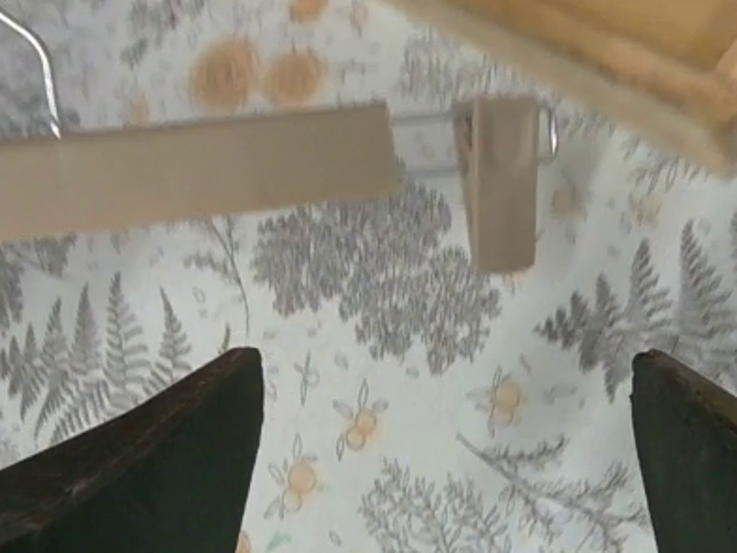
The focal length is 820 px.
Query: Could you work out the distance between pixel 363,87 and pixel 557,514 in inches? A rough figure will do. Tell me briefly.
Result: It comes to 8 inches.
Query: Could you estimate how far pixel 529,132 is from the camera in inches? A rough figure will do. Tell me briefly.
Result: Roughly 9 inches from the viewpoint.
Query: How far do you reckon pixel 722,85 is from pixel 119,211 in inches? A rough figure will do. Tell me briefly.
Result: Roughly 7 inches in a straight line.
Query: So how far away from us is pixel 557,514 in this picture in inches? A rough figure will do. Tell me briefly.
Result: It's roughly 12 inches from the lens.
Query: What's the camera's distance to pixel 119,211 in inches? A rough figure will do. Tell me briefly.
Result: About 10 inches from the camera.
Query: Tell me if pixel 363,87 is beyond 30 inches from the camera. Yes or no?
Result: no
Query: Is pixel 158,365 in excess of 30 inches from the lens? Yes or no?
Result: no
